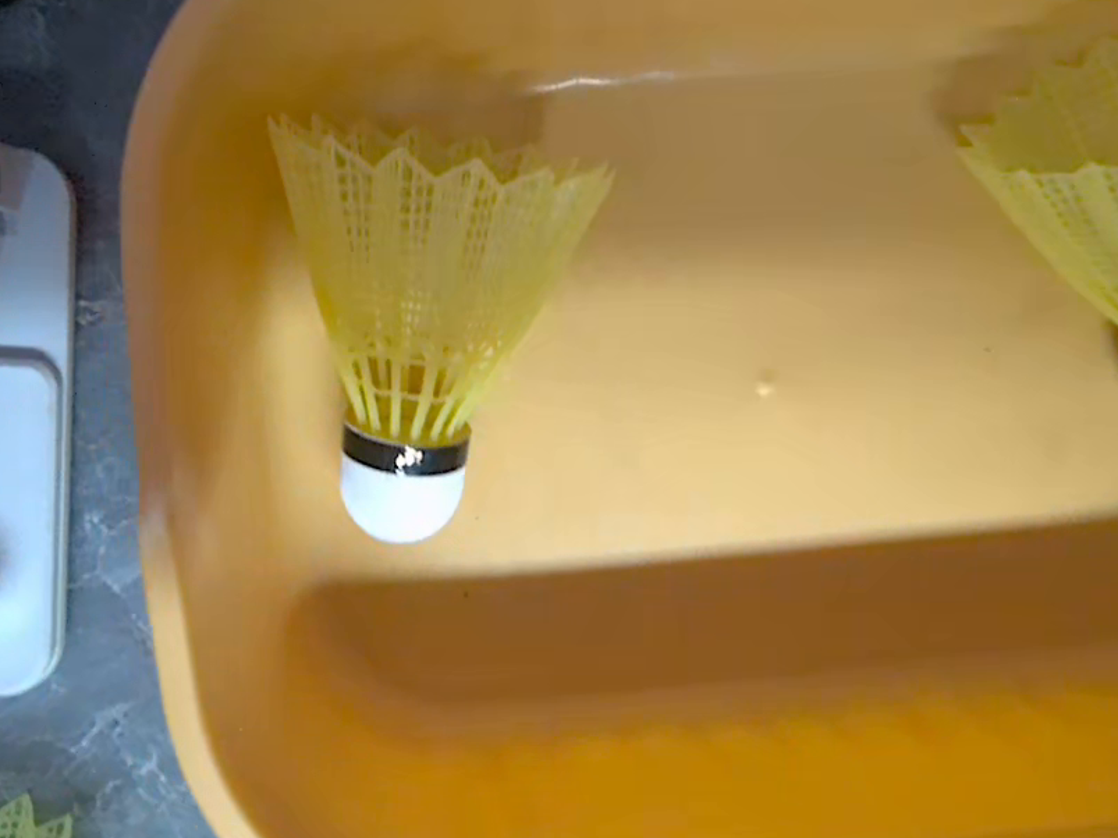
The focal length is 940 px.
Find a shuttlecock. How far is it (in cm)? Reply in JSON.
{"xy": [442, 230], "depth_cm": 16.0}
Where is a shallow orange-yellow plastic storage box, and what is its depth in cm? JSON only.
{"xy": [841, 602], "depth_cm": 21.6}
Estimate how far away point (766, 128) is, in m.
0.207
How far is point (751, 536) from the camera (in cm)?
21.4
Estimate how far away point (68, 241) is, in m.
0.202
